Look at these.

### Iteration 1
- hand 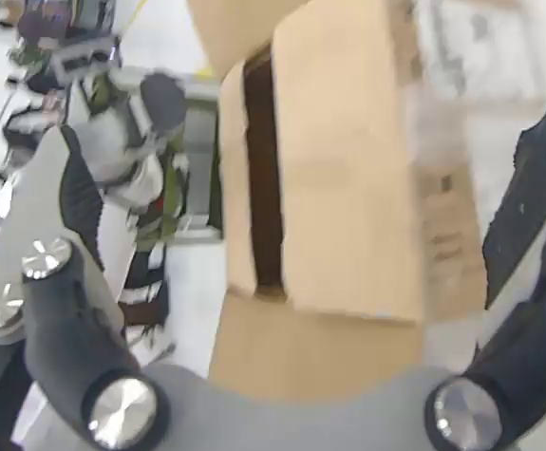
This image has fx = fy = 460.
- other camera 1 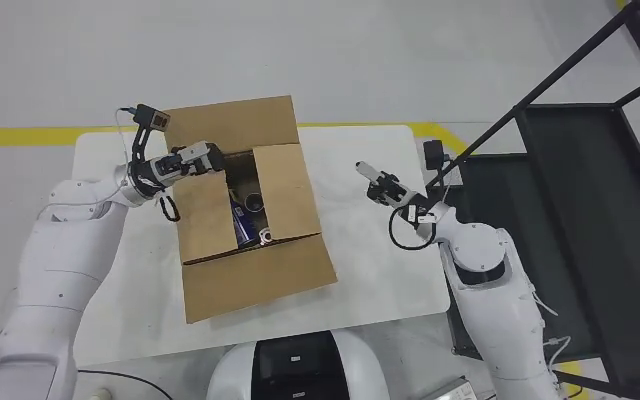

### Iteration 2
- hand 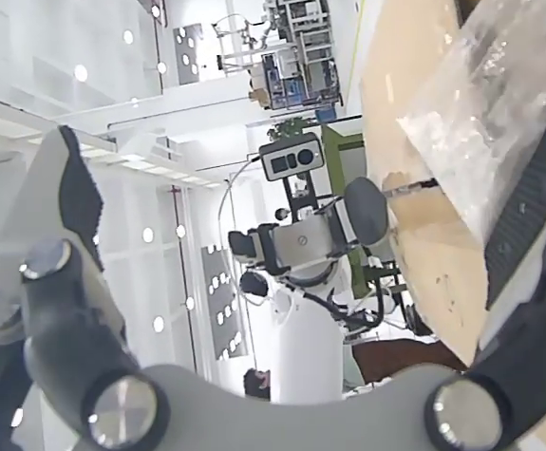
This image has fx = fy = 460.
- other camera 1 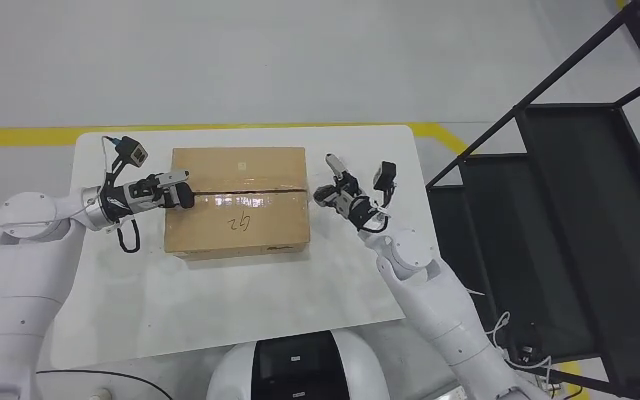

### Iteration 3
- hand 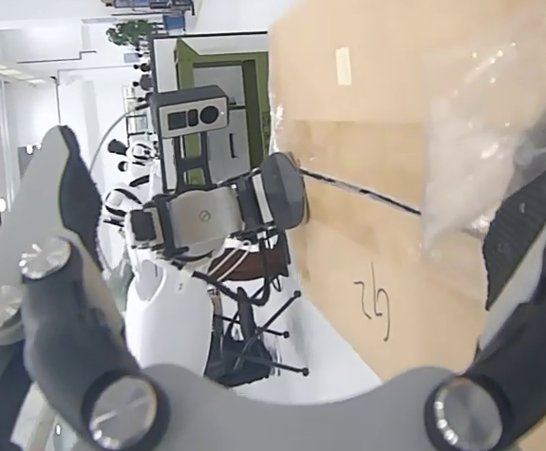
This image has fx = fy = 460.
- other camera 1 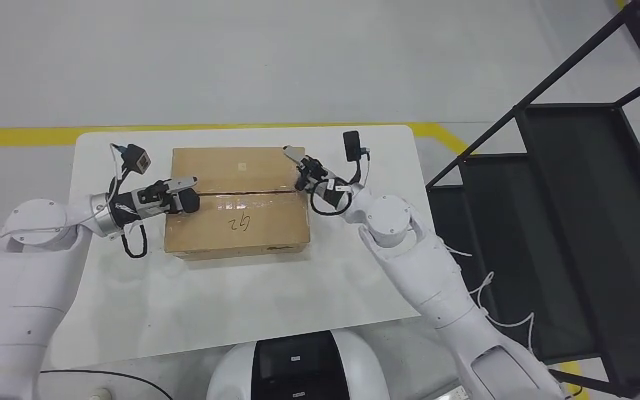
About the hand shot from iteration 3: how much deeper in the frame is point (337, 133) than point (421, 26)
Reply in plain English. Behind point (421, 26), at a greater camera distance, sits point (337, 133), by 114 millimetres.
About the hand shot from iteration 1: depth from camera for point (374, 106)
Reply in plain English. The range from the camera to point (374, 106) is 286 millimetres.
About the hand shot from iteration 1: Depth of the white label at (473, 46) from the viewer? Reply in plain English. Along the camera's viewing axis, the white label at (473, 46) is 301 millimetres out.
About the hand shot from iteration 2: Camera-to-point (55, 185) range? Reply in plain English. The scene depth at point (55, 185) is 105 millimetres.
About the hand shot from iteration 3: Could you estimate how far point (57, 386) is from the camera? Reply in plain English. From where the picture was taken, point (57, 386) is about 71 millimetres away.
